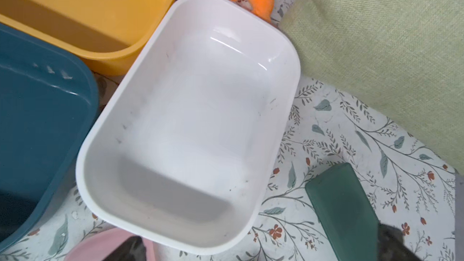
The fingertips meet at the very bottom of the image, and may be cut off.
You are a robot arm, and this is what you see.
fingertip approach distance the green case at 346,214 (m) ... 0.164
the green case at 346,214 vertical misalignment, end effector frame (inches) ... down: 6.4
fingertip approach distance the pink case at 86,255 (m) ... 0.078
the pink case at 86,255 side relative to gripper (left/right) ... left
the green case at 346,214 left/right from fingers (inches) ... right: 4.3
